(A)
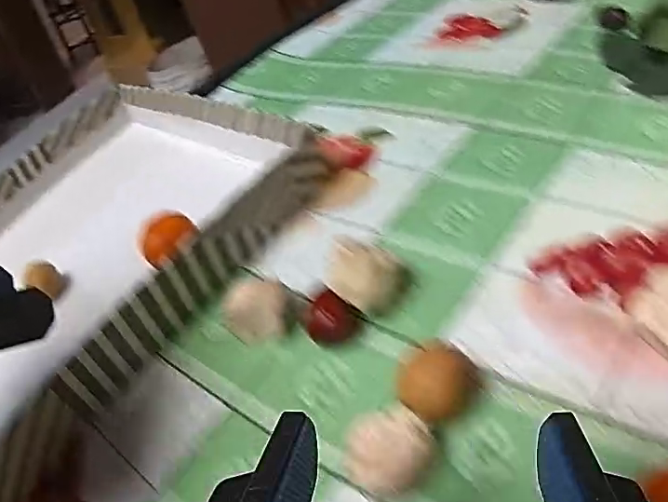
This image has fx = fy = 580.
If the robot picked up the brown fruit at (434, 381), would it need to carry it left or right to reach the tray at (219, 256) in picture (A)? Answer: Left
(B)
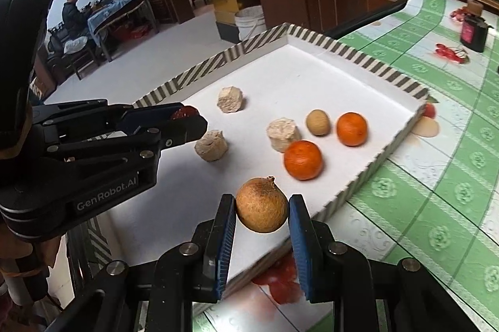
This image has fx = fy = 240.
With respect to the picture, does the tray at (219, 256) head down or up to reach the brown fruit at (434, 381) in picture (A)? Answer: Down
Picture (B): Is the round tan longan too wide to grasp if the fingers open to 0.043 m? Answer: No
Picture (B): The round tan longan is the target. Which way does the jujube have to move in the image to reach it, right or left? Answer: Right
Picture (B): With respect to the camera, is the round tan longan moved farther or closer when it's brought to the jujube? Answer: Farther
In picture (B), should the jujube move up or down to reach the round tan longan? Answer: Down
